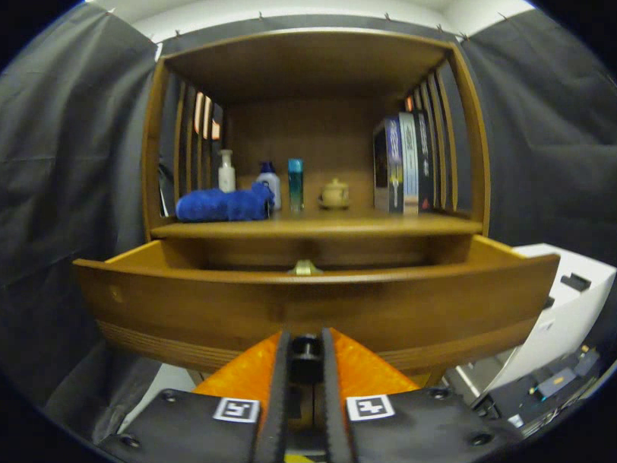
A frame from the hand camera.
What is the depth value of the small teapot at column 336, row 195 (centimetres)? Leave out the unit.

62.3

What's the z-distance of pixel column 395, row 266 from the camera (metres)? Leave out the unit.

0.489

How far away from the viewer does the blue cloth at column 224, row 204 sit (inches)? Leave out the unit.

16.7

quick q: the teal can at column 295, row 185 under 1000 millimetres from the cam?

yes

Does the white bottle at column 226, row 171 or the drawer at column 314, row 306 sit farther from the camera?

white bottle

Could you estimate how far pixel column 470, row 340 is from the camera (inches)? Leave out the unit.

6.2

